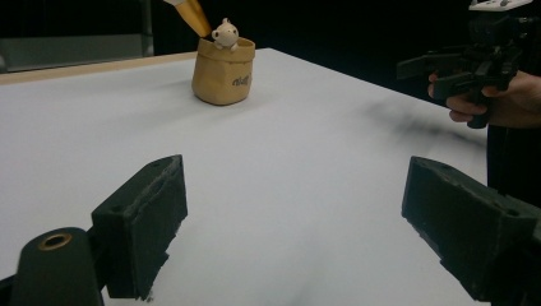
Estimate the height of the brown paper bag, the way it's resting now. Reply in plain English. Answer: Its top is 0.074 meters up.
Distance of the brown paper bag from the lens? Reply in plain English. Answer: Somewhere near 0.352 meters.
